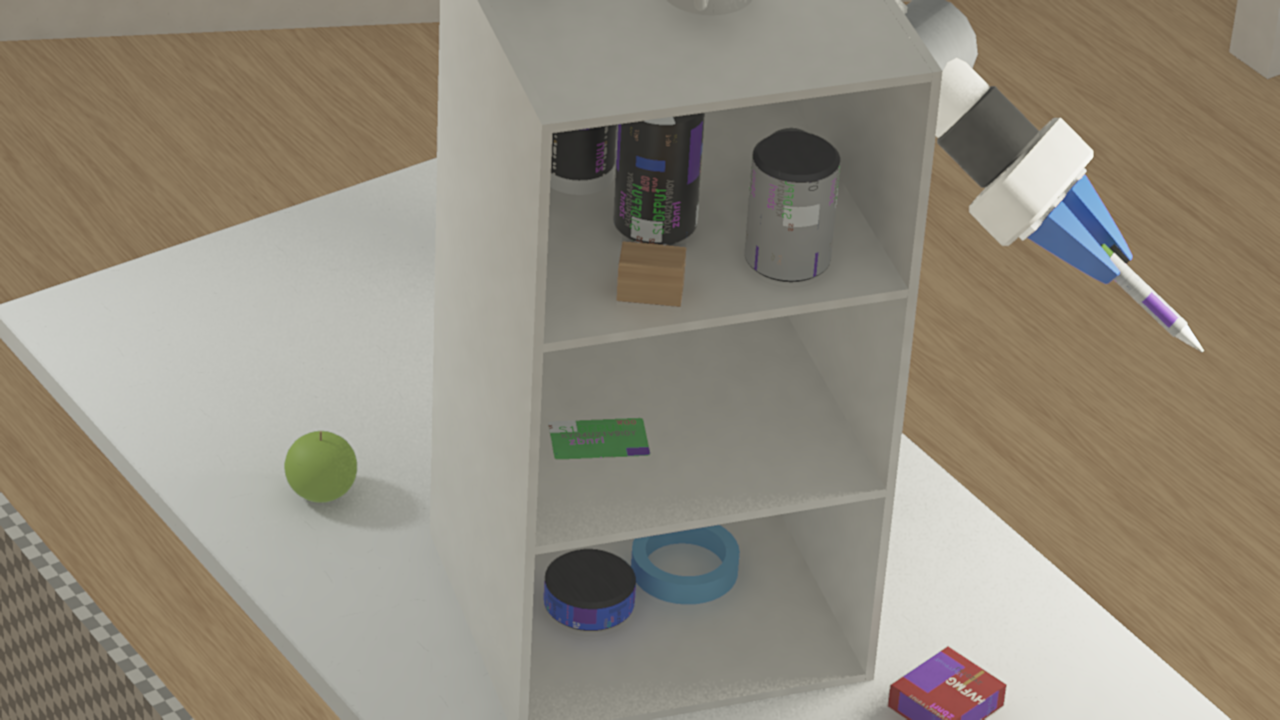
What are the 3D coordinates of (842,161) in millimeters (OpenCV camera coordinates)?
(178, -174, 3392)

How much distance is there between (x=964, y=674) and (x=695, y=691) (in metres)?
0.245

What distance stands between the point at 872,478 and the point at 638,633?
11.63 inches

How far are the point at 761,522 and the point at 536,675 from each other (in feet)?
1.025

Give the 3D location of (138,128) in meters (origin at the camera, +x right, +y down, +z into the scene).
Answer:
(-0.761, -0.351, 5.862)

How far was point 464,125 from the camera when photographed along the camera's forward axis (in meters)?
3.306

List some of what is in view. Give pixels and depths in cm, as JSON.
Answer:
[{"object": "marker", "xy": [1151, 301], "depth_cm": 357.0}, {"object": "card", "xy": [598, 438], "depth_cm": 344.4}]

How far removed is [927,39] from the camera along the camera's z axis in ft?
11.588

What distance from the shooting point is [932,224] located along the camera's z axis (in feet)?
18.897

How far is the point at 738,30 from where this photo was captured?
3181 millimetres

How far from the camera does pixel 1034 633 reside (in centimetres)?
360.9

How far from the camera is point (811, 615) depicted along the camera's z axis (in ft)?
11.815

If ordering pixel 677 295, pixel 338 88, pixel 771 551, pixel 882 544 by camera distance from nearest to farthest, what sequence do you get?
pixel 677 295 → pixel 882 544 → pixel 771 551 → pixel 338 88

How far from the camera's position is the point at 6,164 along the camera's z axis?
18.927 ft

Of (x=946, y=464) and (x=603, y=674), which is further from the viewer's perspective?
(x=946, y=464)

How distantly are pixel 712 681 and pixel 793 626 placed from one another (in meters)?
0.111

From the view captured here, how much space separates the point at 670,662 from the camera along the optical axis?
139.34 inches

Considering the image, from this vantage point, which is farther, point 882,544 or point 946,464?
point 946,464
